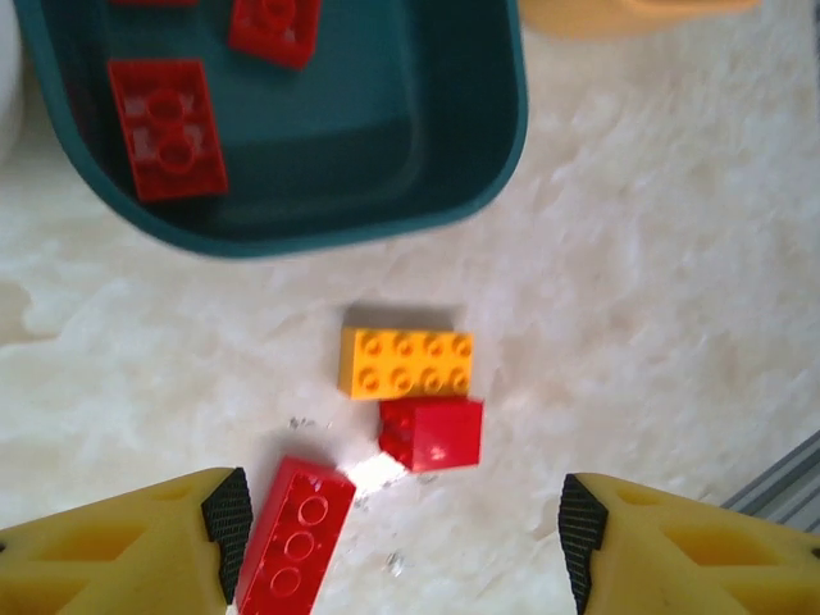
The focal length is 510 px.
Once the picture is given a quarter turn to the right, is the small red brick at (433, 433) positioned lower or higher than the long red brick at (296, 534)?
lower
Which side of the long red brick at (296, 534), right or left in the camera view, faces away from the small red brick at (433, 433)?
left
